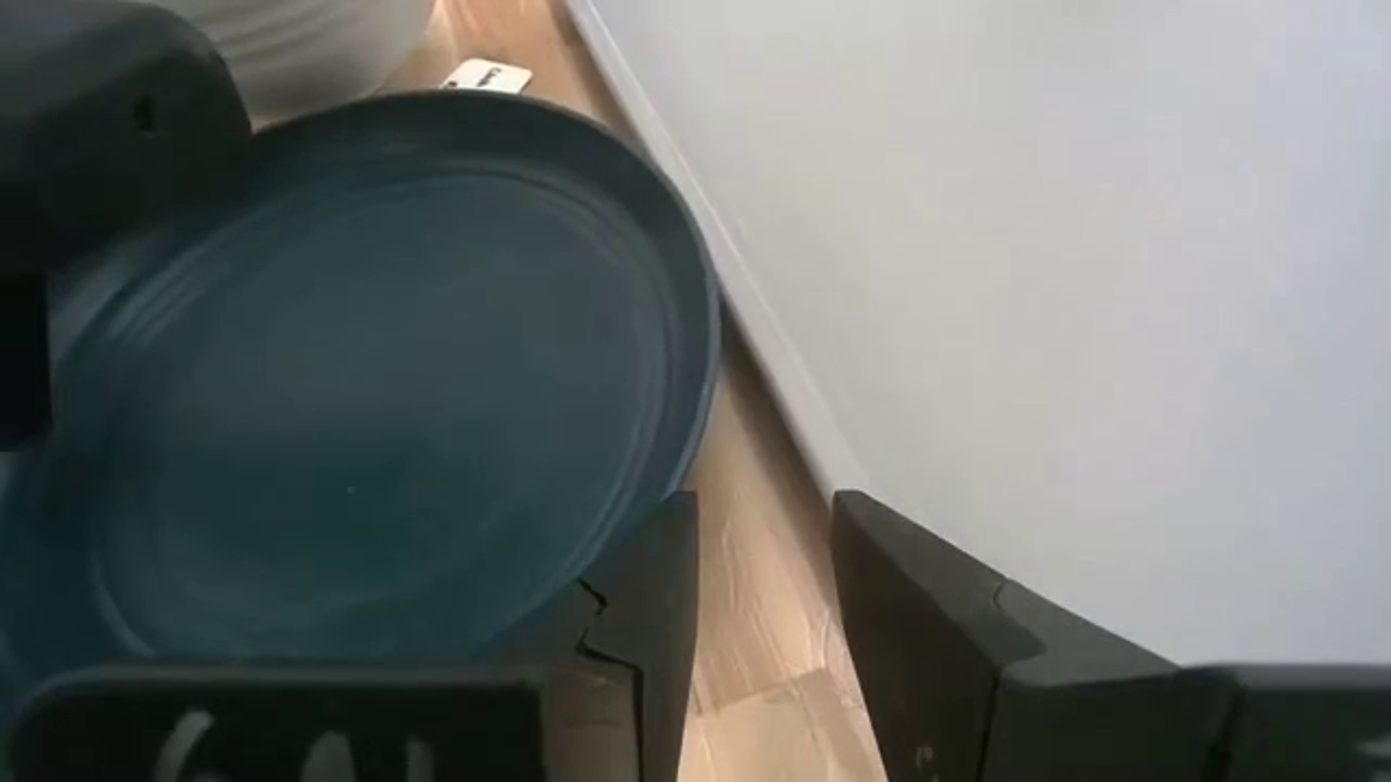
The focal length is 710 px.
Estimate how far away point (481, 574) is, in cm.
16.0
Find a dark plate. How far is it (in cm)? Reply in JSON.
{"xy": [383, 361], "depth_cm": 19.2}
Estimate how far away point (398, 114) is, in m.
0.22
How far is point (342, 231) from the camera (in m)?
0.21
